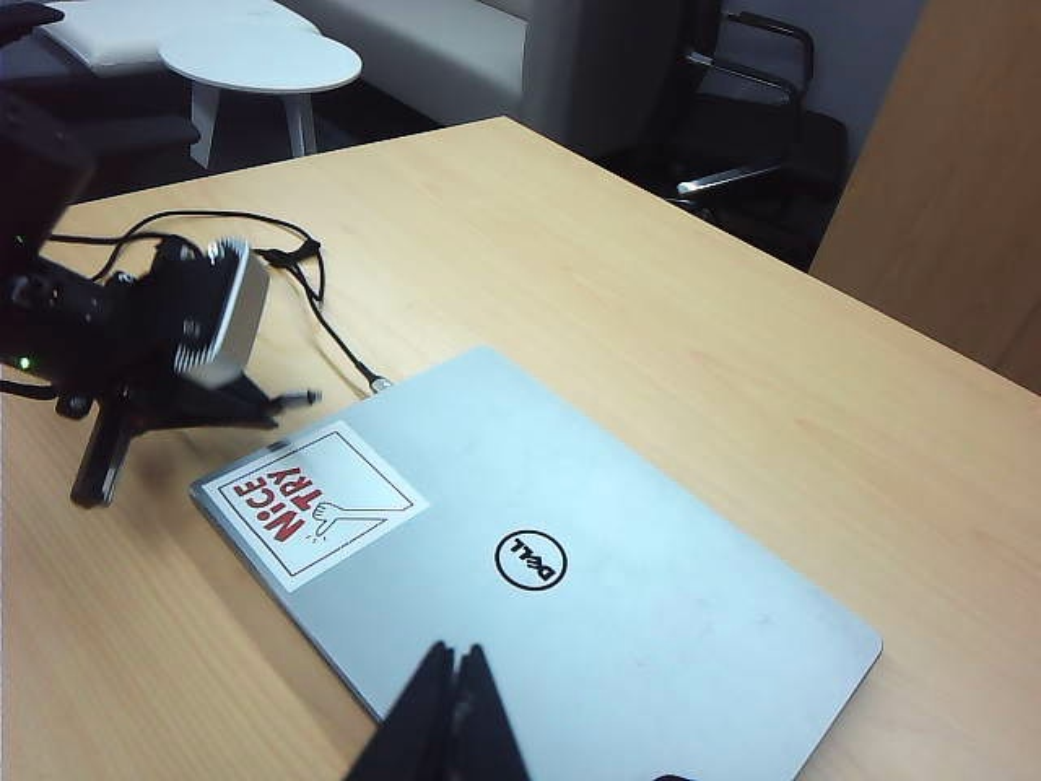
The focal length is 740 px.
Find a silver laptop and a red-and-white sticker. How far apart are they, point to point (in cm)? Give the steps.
Silver laptop: pixel (461, 511), depth: about 42.6 cm
Red-and-white sticker: pixel (319, 497), depth: about 42.0 cm
Difference across the image: about 8.0 cm
Depth difference = 42.6 - 42.0 = 0.6 cm
Total distance = sqrt(difference across the image^2 + depth difference^2) = sqrt(8.0^2 + 0.6^2) = 8.0 cm
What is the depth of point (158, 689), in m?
0.346
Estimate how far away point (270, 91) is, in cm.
193.3
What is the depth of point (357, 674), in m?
0.344
